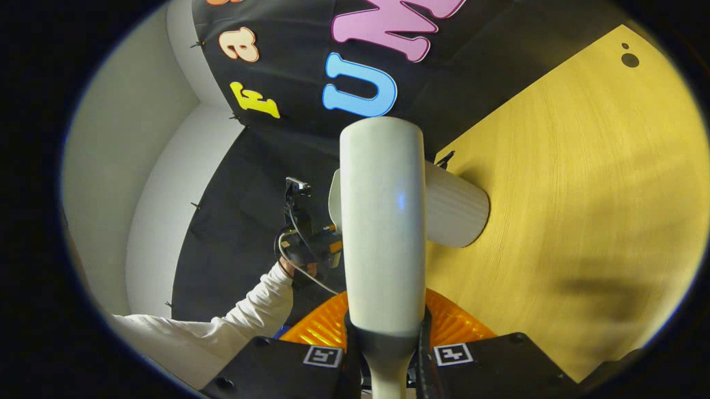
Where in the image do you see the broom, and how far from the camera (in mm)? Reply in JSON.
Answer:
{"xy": [383, 220], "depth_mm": 89}

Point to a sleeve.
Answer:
[218,329]

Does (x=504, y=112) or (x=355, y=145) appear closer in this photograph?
(x=355, y=145)

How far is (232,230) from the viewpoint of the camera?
1.469 m

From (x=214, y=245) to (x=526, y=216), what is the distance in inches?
72.41

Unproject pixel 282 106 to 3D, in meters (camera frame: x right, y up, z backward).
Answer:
(-0.417, 0.574, -1.070)

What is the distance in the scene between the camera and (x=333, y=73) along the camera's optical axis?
2.319 ft

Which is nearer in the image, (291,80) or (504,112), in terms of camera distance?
(504,112)

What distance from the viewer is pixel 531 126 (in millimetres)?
365

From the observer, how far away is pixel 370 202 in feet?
0.297

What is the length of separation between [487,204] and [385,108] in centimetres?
59.5

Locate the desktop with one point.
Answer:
(596, 220)

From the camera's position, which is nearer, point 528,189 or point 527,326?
point 527,326

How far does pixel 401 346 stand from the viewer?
8.7 cm

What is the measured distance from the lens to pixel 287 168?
1.544 meters

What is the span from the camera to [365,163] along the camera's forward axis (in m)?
0.091

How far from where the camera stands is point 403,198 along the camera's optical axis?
0.090m

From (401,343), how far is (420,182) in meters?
0.091

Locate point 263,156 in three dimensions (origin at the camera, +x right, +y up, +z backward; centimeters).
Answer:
(-71.2, 37.0, -156.9)

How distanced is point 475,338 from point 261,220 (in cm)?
162.0
